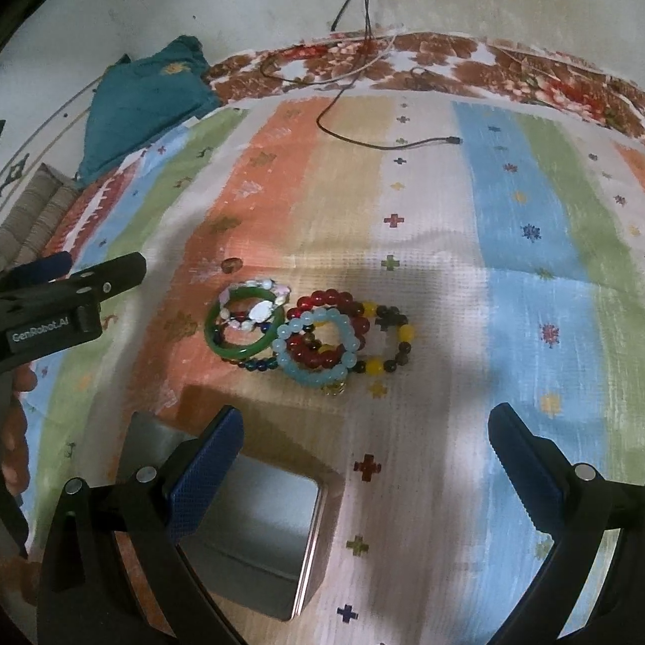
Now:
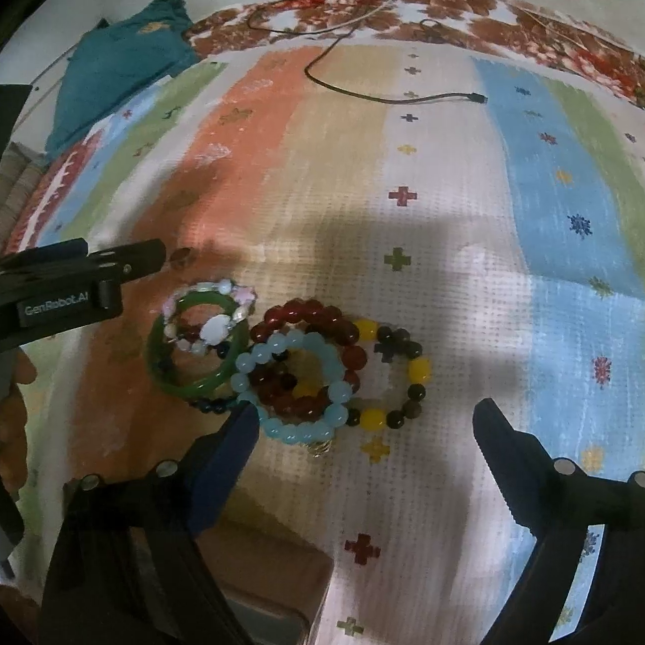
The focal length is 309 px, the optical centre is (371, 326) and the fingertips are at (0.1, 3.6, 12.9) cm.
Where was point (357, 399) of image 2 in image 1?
[363, 355]
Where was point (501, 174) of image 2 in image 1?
[469, 199]
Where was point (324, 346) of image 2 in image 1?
[340, 316]
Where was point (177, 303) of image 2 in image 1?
[231, 294]
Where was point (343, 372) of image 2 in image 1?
[353, 335]
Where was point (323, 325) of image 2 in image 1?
[339, 306]
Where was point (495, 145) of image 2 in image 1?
[465, 178]
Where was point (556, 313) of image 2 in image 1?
[506, 293]
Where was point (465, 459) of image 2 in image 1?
[443, 394]
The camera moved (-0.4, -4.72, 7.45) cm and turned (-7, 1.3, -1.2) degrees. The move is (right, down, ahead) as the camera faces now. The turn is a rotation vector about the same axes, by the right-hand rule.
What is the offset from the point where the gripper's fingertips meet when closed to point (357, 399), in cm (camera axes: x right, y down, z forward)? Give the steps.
Match in image 1: (363, 355)
Lens distortion: small
With the camera's turn undone = (363, 355) rotated by (7, -1.3, 1.2) degrees = (356, 317)
Disparity in y = 317 - 399 = -82 px
Pixels from centre = 317 - 326 = -9 px
Depth = (focal length × move down - pixels from centre × move ahead) / disparity = (309 × (-4.72) - (-9) × 7.45) / (-82) = (-1458.48 - (-67.05)) / (-82) = -1391.43 / (-82) = 17.0 cm
Right of the camera = (x - centre x) × depth / focal length = (357 - 371) × 17.0 / 309 = -0.8 cm
Down from the camera = (y - centre y) × depth / focal length = (399 - 326) × 17.0 / 309 = 4.0 cm
From the fingertips = (right, down, depth) - fingertips = (-0.8, 4.0, 17.0) - (0.1, 3.6, 12.9) = (-0.9, 0.4, 4.1) cm
Between the fingers? no
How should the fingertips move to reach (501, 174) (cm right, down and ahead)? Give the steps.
Match in image 1: (469, 199)
Lens distortion: too large to triangulate
Estimated depth ≈ 21.5 cm
Right of the camera ≈ 10.8 cm
Down from the camera ≈ -12.5 cm
From the fingertips = (right, down, depth) - fingertips = (10.8, -12.5, 21.5) - (0.1, 3.6, 12.9) = (10.7, -16.1, 8.6) cm
Between the fingers? no
